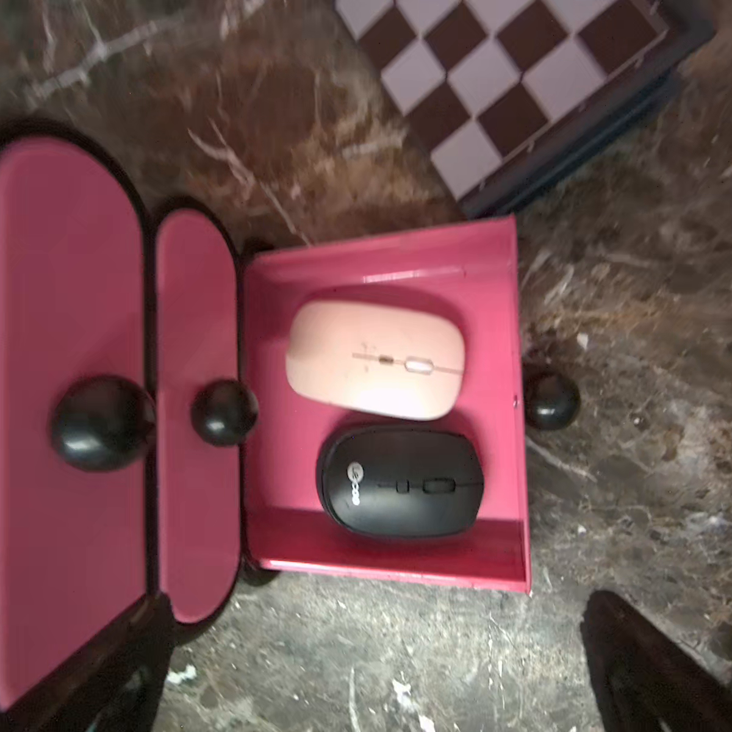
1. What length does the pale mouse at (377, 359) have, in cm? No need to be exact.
11
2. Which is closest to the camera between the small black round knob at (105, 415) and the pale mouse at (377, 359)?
small black round knob
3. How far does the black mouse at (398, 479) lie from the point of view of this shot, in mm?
225
